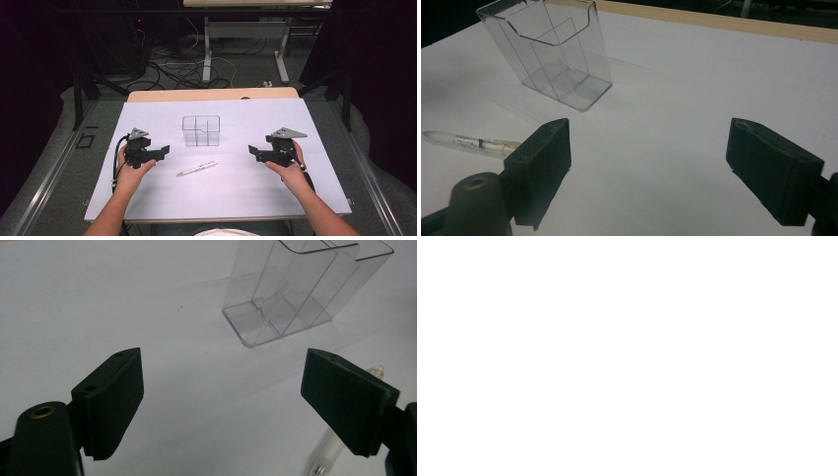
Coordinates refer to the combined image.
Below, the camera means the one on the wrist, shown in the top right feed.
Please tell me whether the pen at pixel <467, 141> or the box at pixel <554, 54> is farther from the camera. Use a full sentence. Between the pen at pixel <467, 141> and the box at pixel <554, 54>, the more distant from the lens is the pen.
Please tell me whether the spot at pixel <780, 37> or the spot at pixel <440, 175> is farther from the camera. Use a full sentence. Between the spot at pixel <780, 37> and the spot at pixel <440, 175>, the more distant from the lens is the spot at pixel <780, 37>.
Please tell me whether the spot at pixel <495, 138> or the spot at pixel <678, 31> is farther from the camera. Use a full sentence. Between the spot at pixel <495, 138> and the spot at pixel <678, 31>, the more distant from the lens is the spot at pixel <678, 31>.
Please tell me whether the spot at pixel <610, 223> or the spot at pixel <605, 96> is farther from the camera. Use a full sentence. Between the spot at pixel <610, 223> and the spot at pixel <605, 96>, the more distant from the lens is the spot at pixel <605, 96>.
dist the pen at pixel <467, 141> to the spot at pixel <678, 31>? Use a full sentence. The direct distance between the pen at pixel <467, 141> and the spot at pixel <678, 31> works out to 33.7 centimetres.
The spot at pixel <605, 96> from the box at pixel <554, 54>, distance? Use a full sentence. In the real scene, the spot at pixel <605, 96> and the box at pixel <554, 54> are separated by 8.5 centimetres, point to point.
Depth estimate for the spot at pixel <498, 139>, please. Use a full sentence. The z-distance from the camera to the spot at pixel <498, 139> is 24.2 centimetres.
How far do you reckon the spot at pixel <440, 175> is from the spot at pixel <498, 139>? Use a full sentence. The 3D distance between the spot at pixel <440, 175> and the spot at pixel <498, 139> comes to 6.1 centimetres.
